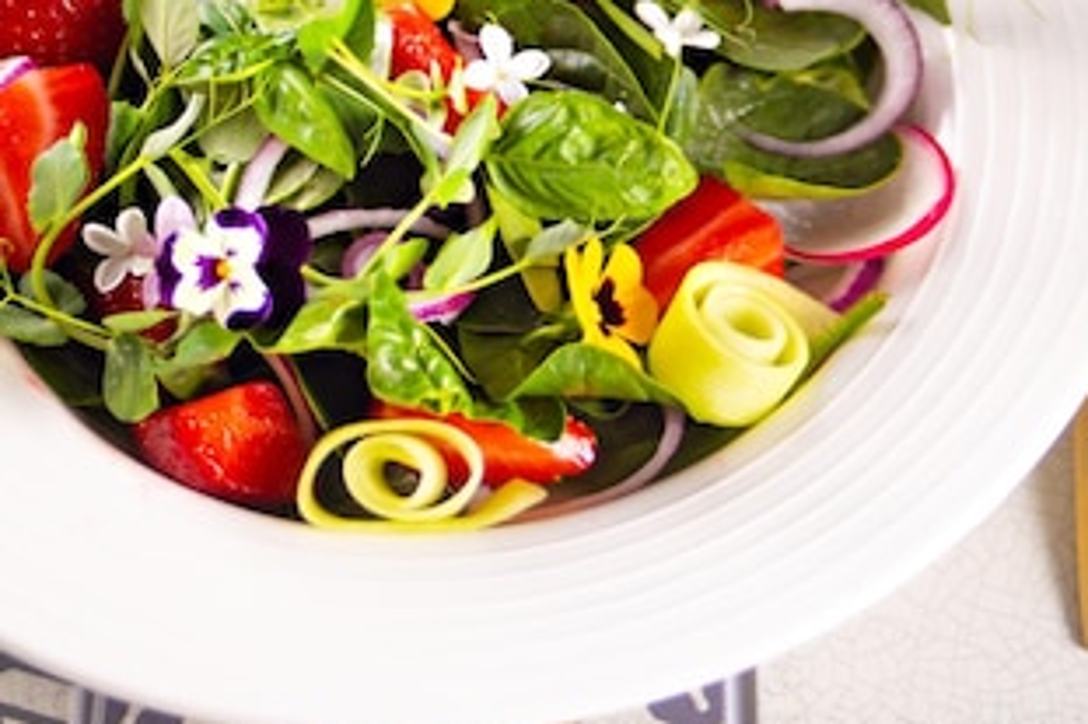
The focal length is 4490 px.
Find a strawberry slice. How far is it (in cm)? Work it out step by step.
Pixel: (516, 445)
Edge pixels: (376, 414), (592, 459)
Size in pixels = sqrt((592 - 376)^2 + (459 - 414)^2) = 221 px
Actual size: about 3.7 cm
Distance = focal length * actual size / size in pixels = 4490 * 3.7 / 221 = 75.2 cm
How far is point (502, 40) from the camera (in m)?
0.77
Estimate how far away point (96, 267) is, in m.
0.76
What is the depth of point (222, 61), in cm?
76.5
